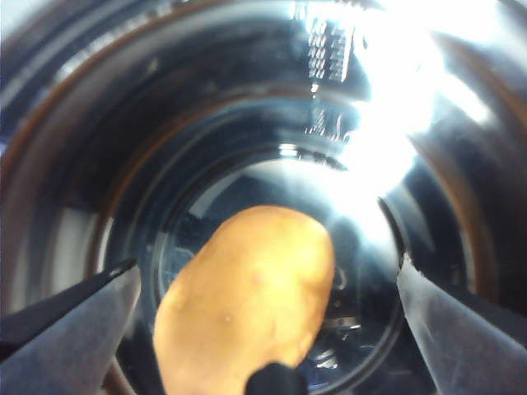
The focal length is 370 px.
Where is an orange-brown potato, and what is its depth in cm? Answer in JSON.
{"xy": [255, 279], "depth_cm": 13.1}
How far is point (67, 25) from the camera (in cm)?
13.7
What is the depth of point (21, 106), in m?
0.141
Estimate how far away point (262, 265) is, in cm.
13.2
